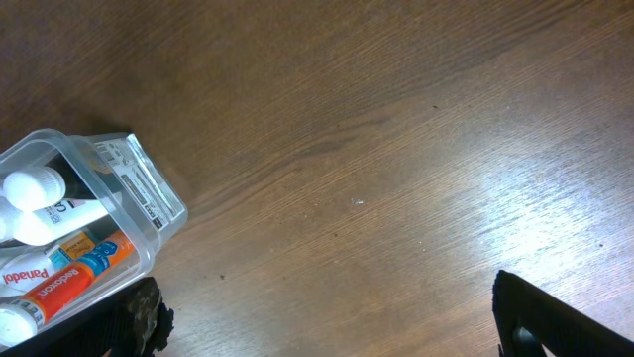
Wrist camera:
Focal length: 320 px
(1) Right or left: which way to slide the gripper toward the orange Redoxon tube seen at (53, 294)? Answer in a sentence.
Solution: The orange Redoxon tube seen at (53, 294) is positioned to the gripper's left.
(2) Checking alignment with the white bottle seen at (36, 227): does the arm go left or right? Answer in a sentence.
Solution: Horizontally, the white bottle seen at (36, 227) is offset from the gripper to the left.
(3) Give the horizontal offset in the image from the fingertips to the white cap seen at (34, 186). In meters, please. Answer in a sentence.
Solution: The lateral move that lines the hand up with the white cap seen at (34, 186) is 0.197 meters to the left.
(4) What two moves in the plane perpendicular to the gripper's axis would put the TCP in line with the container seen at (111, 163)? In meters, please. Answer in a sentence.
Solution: Move the gripper 0.169 meters to the left and 0.028 meters down.
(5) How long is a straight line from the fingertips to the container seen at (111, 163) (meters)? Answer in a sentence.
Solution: The distance from the fingertips to the container seen at (111, 163) is 0.243 meters.
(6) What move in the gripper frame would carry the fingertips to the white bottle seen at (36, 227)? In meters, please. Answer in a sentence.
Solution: Move 0.219 meters to the left, 0.068 meters down and 0.137 meters forward.
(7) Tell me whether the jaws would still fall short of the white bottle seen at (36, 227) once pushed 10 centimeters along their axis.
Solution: yep
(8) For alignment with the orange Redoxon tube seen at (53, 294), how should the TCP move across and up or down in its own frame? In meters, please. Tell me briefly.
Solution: You'd move 0.211 meters to the left and 0.121 meters down.
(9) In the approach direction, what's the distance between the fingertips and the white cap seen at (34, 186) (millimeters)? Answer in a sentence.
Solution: The remaining forward travel before the fingers are even with the white cap seen at (34, 186) is 127 millimeters.
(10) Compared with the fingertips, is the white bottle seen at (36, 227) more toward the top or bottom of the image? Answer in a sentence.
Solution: The white bottle seen at (36, 227) is closer to the top edge than the fingertips.
